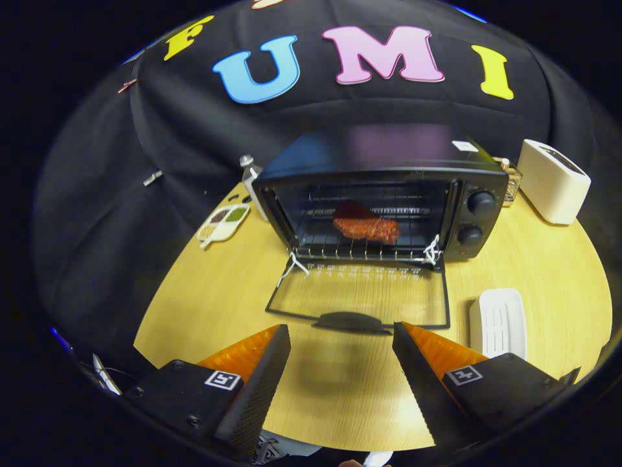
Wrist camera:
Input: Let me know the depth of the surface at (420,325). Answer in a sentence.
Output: The camera sees the surface at (420,325) at a depth of 231 millimeters.
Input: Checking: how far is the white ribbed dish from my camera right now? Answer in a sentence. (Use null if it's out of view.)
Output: The camera's distance to the white ribbed dish comes out to 169 millimeters.
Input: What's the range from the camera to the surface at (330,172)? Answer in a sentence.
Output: Seen from the camera, the surface at (330,172) lies at a depth of 226 millimeters.
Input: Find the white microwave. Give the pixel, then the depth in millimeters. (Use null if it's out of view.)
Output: null
